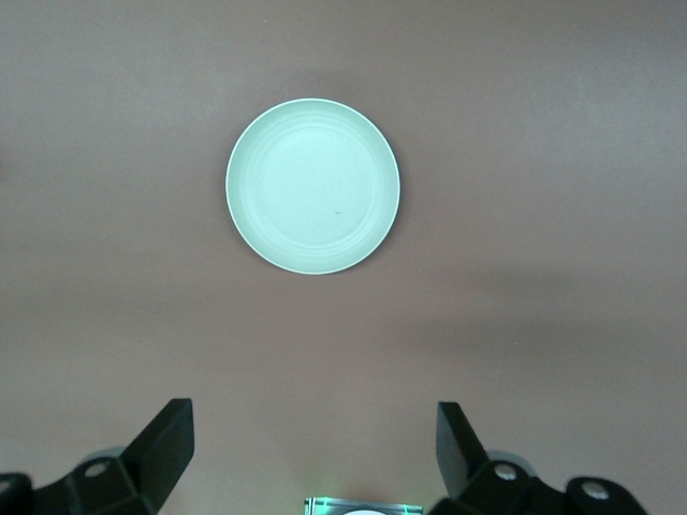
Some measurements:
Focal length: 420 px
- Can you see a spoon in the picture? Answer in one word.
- No
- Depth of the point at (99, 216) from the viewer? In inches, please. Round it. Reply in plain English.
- That's 23 inches.
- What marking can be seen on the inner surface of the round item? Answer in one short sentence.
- It has faint concentric rings and a tiny dark mark.
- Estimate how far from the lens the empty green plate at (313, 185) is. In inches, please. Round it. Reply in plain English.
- I'd estimate 22 inches.
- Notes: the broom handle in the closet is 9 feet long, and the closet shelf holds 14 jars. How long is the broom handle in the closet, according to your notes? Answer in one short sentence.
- The broom handle is 9 feet long.
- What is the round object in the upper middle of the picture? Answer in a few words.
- A pale green plate
